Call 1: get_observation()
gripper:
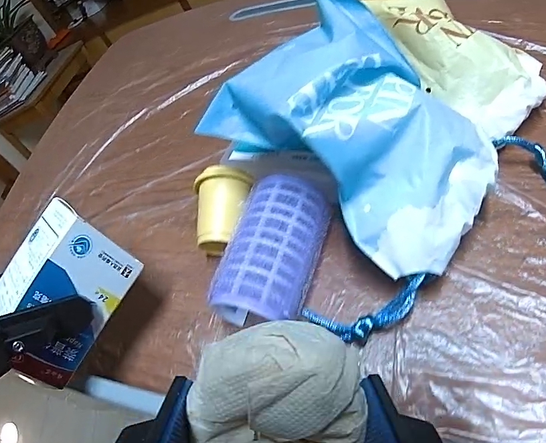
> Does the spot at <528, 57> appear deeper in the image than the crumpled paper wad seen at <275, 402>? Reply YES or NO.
YES
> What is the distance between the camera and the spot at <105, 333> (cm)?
22.2
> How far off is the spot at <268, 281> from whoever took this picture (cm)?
17.0
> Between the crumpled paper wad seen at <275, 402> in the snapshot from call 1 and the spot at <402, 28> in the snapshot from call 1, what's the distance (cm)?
19.8
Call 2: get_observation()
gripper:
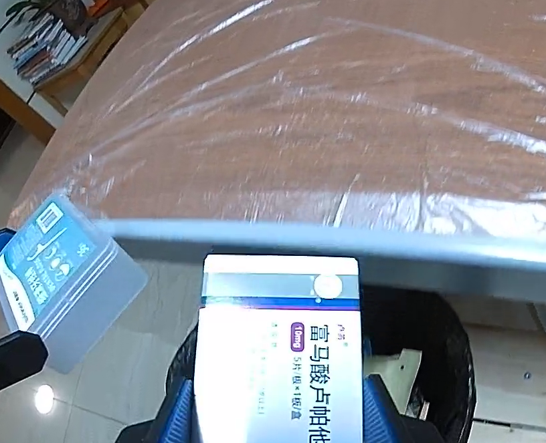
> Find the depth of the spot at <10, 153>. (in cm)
273.7
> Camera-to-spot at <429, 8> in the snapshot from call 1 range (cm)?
20.3
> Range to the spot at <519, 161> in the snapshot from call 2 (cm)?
17.8
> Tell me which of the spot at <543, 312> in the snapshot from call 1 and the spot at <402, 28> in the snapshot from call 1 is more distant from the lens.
spot at <402, 28> in the snapshot from call 1
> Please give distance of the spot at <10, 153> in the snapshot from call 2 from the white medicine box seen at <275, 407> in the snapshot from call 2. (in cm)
339.4
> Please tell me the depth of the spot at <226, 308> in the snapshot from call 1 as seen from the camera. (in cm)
18.6
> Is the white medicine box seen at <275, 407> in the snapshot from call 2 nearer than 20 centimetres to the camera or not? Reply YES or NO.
YES
